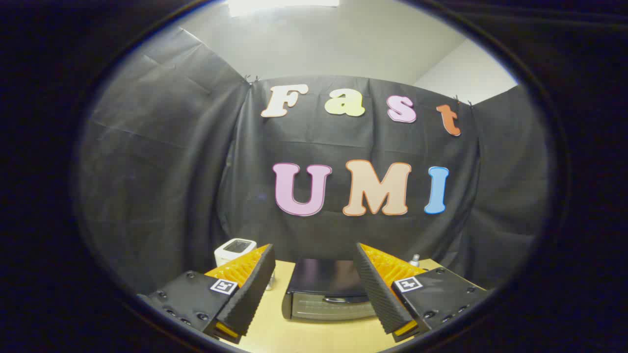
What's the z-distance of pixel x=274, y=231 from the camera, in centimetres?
The depth is 82.5 centimetres.
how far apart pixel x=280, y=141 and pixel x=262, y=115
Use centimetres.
About 28.4 centimetres.
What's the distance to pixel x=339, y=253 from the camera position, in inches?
It's about 30.4 inches away.
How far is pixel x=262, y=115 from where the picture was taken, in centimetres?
Estimated at 93.5 centimetres.
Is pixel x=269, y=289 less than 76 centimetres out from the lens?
yes
